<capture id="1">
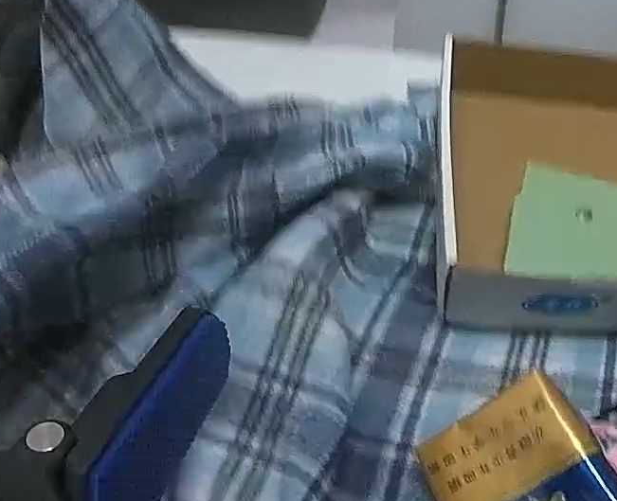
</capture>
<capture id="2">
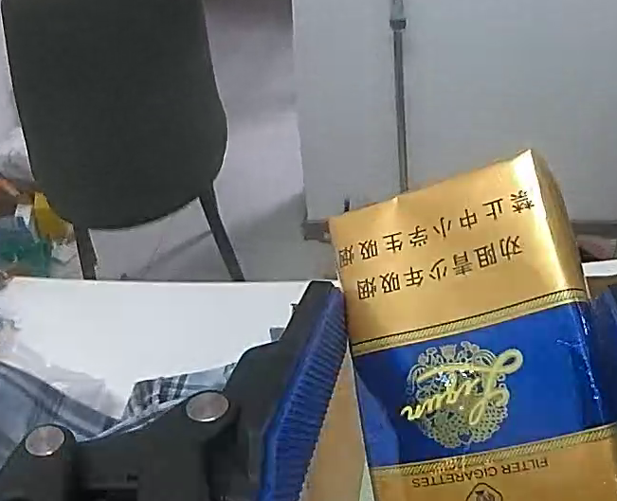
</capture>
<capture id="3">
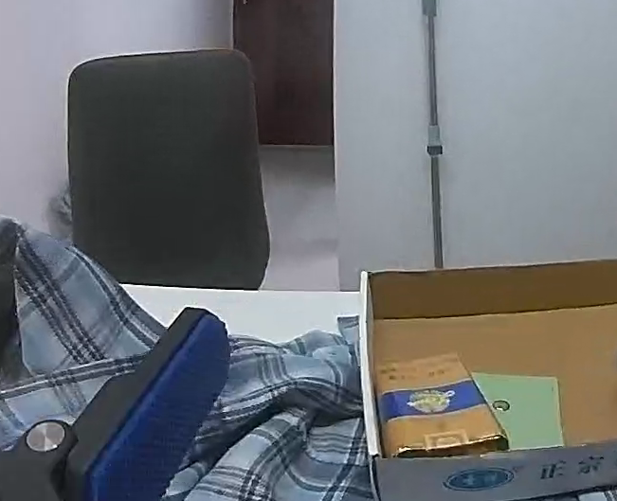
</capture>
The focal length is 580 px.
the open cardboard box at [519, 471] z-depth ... 0.244 m
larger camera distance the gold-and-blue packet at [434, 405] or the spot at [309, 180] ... the spot at [309, 180]
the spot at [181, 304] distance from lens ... 0.486 m
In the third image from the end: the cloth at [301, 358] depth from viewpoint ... 0.217 m
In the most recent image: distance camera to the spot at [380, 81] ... 1.348 m
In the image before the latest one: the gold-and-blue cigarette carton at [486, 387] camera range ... 0.106 m
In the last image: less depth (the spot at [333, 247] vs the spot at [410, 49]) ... the spot at [410, 49]
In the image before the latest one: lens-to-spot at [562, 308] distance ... 0.101 m
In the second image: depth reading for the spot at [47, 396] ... 0.303 m
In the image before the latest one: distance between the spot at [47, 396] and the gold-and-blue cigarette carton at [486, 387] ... 0.276 m
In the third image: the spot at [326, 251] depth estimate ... 2.514 m
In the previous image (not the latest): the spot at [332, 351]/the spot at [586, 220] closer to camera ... the spot at [332, 351]
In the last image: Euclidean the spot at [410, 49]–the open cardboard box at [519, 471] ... 1.216 m
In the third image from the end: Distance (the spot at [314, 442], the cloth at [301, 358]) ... 0.034 m
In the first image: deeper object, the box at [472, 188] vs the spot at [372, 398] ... the box at [472, 188]
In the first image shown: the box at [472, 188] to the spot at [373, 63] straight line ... 0.161 m
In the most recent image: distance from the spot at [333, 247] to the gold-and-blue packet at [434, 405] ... 2.268 m
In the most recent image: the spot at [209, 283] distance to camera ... 1.181 m
